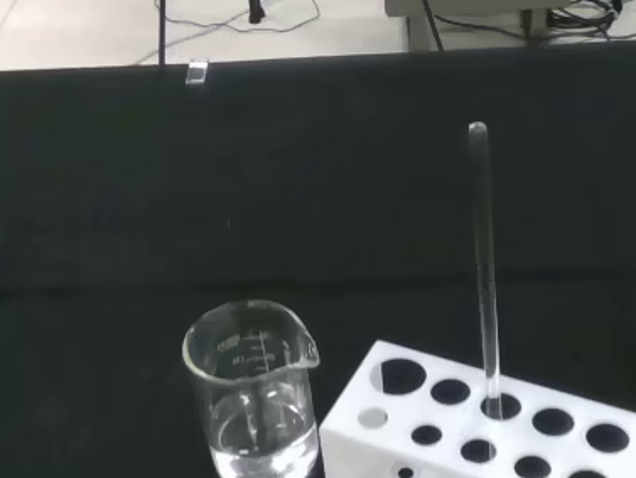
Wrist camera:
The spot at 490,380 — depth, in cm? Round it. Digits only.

53

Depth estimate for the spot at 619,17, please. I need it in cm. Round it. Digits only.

271

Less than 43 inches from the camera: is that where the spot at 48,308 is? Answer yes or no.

yes

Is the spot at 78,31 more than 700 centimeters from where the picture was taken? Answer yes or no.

no

